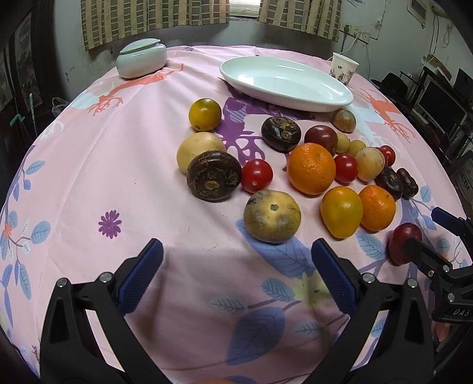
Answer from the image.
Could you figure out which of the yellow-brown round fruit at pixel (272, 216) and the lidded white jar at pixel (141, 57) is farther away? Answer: The lidded white jar
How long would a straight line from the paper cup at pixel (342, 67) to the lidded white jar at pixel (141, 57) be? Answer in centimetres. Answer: 47.3 centimetres
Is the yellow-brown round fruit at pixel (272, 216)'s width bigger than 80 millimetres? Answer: No
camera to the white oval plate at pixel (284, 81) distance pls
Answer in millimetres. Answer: 318 millimetres
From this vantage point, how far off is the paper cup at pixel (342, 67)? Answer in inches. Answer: 12.1 inches
